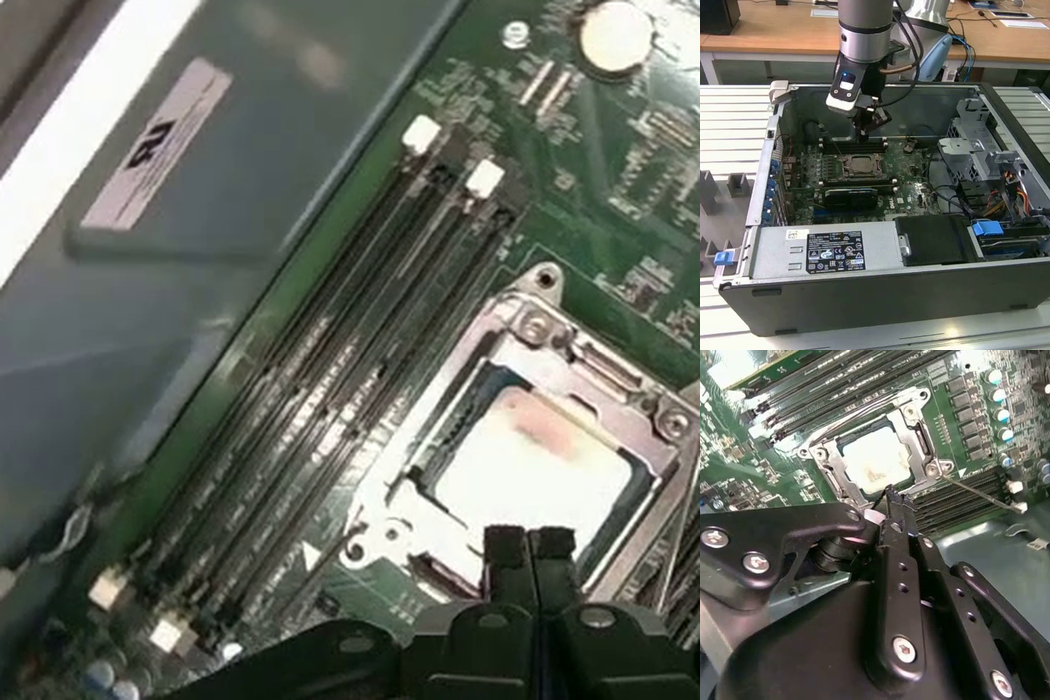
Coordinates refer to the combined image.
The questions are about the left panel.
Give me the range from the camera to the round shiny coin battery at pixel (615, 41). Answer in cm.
Around 23.0 cm.
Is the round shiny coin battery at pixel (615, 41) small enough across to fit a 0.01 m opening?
No.
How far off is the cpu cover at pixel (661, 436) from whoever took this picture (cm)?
22.7 cm, roughly.
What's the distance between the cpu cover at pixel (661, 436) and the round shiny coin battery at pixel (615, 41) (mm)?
That's roughly 109 mm.
